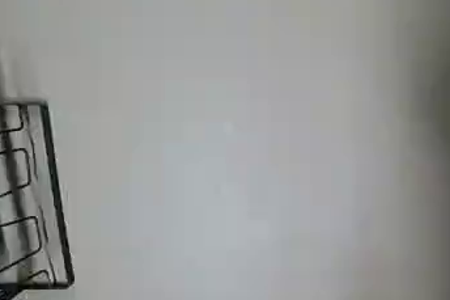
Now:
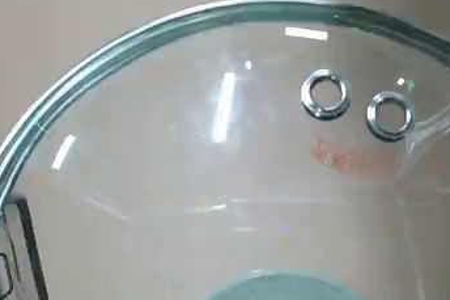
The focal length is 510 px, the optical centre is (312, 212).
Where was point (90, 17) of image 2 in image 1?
out of view
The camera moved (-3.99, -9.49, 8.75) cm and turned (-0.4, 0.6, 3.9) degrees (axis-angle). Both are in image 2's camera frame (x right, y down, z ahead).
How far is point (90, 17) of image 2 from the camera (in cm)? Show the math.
In image 1: out of view, so can't triangulate
Depth by eye ~ 45.3 cm
